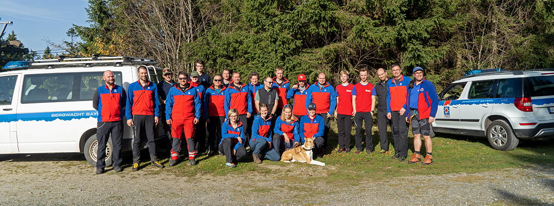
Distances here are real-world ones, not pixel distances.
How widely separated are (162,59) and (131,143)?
10.1m

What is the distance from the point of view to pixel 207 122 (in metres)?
6.68

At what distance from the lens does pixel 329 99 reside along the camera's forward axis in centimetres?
679

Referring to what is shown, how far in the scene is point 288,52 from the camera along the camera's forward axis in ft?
32.9

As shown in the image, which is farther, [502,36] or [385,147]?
[502,36]

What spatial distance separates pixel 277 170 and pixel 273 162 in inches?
23.5

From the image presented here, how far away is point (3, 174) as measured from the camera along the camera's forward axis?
18.4ft

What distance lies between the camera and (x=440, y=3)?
9.60 meters

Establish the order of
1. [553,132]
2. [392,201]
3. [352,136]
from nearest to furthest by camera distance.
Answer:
[392,201] → [553,132] → [352,136]

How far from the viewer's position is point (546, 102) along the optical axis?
20.4 feet

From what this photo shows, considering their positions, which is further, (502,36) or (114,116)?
(502,36)

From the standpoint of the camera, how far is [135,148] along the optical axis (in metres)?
5.67

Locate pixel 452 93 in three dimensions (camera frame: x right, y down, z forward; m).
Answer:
(4.77, -0.25, 8.48)

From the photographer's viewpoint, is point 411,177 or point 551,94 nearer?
point 411,177

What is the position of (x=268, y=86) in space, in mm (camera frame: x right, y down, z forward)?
(-181, -348, 6617)

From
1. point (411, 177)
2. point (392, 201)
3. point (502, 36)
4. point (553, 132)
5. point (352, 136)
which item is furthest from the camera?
point (502, 36)

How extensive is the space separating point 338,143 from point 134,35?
489 inches

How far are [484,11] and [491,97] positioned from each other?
241 inches

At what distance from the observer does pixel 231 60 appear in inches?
450

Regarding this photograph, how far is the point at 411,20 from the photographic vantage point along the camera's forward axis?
969cm

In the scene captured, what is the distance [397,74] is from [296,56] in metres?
4.69

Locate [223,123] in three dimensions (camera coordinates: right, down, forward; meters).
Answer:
(-1.03, 0.40, 6.00)

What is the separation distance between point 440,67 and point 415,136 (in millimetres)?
6670
